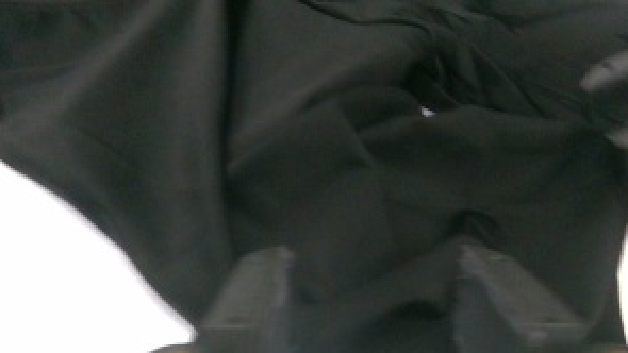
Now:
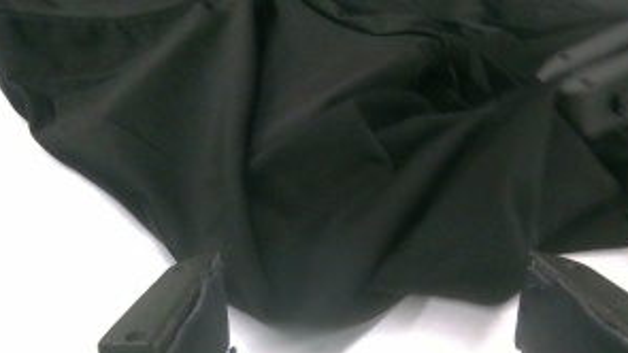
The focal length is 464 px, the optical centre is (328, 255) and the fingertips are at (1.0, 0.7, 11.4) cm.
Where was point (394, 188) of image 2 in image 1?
[379, 193]
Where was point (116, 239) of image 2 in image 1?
[76, 251]
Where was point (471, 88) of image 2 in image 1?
[459, 83]
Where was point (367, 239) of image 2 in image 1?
[354, 251]
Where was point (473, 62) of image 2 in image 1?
[462, 56]
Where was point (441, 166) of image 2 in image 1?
[430, 171]
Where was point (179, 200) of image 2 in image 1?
[148, 210]
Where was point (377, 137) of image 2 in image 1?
[362, 139]
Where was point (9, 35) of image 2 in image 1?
out of view
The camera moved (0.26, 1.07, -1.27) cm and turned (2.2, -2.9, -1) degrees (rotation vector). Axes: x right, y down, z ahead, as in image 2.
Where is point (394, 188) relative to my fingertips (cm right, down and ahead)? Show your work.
Match in image 1: (379, 193)
Lens distortion: small
Corrected for the turn = (379, 193) rotated by (-2.2, 2.9, 1) degrees = (404, 212)
Shift in y = 212 − 188 = 24 px
Pixels from centre = 212 − 255 = -43 px
Depth = (focal length × move down − pixels from centre × move ahead) ÷ shift = (464 × 1.07 − (-43) × (-1.27)) ÷ 24 = (496.48 − 54.61) ÷ 24 = 441.87 ÷ 24 = 18.4 cm
Right of the camera = (x − centre x) × depth ÷ focal length = (394 − 328) × 18.4 ÷ 464 = 2.6 cm
Down from the camera = (y − centre y) × depth ÷ focal length = (188 − 255) × 18.4 ÷ 464 = -2.7 cm
Offset = (right, down, depth) − fingertips = (2.6, -2.7, 18.4) − (1.0, 0.7, 11.4) = (1.6, -3.4, 7.0) cm
Is that point where the fingertips would close? no
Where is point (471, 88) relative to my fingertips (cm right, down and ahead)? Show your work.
Match in image 1: (459, 83)
Lens distortion: small
Corrected for the turn = (459, 83) rotated by (-2.2, 2.9, 1) degrees = (486, 103)
Shift in x = 486 − 471 = 15 px
Pixels from centre = 486 − 328 = 158 px
Depth = (focal length × move right − pixels from centre × move ahead) ÷ shift = (464 × 0.26 − 158 × (-1.27)) ÷ 15 = (120.64 − (-200.66)) ÷ 15 = 321.3 ÷ 15 = 21.4 cm
Right of the camera = (x − centre x) × depth ÷ focal length = (471 − 328) × 21.4 ÷ 464 = 6.6 cm
Down from the camera = (y − centre y) × depth ÷ focal length = (88 − 255) × 21.4 ÷ 464 = -7.7 cm
Offset = (right, down, depth) − fingertips = (6.6, -7.7, 21.4) − (1.0, 0.7, 11.4) = (5.6, -8.4, 10.0) cm
Is that point where the fingertips would close? no
